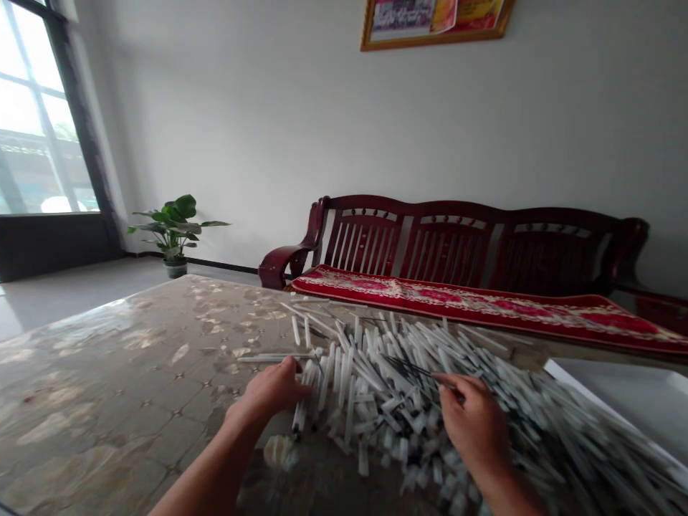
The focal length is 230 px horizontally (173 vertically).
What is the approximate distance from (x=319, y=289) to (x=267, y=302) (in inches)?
15.30

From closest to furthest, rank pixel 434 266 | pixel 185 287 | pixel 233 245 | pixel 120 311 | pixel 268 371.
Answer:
pixel 268 371 < pixel 120 311 < pixel 185 287 < pixel 434 266 < pixel 233 245

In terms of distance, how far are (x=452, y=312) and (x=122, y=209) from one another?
286.9 cm

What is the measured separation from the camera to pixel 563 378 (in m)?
0.467

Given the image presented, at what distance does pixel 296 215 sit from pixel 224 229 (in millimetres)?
615

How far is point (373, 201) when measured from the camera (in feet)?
4.587

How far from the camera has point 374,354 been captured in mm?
477

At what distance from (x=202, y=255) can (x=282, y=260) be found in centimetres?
118.0

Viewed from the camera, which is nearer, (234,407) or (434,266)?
(234,407)

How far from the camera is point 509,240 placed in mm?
1369

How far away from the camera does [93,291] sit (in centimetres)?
154.7

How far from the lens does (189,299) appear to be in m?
0.649

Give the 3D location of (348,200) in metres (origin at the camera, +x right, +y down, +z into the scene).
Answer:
(0.023, -0.484, 1.418)

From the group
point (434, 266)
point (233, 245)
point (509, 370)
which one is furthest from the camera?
point (233, 245)

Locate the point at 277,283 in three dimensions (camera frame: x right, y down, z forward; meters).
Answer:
(-0.312, 0.155, 1.035)

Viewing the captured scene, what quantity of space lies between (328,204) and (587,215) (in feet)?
4.587

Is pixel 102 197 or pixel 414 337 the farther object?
pixel 102 197

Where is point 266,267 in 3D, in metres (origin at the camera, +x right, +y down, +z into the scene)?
(-0.361, 0.059, 1.019)

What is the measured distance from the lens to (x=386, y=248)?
1468 millimetres

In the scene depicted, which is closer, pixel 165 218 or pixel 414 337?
pixel 414 337

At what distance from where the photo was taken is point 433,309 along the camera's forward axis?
976mm

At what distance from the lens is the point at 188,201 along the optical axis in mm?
1525

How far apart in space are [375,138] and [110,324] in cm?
215.1
